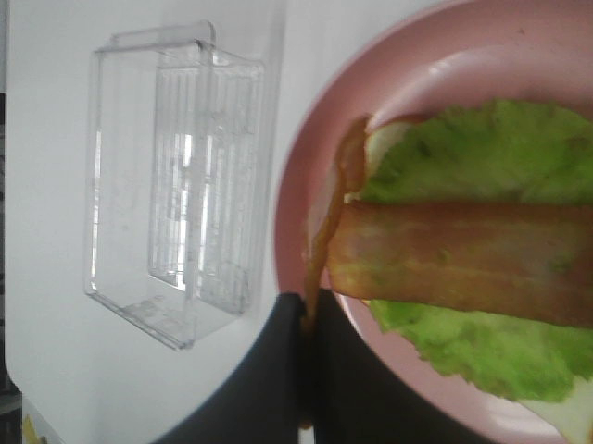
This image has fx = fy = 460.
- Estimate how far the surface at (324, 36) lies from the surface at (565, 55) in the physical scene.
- approx. 0.128 m
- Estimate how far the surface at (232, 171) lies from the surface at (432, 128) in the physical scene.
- approx. 0.160 m
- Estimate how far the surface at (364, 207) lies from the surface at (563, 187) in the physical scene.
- approx. 0.079 m
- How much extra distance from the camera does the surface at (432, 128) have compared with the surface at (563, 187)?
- approx. 0.032 m
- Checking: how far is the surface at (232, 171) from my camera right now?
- approx. 0.317 m
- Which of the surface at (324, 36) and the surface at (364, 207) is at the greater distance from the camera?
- the surface at (324, 36)
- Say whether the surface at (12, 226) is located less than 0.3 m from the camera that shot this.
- no
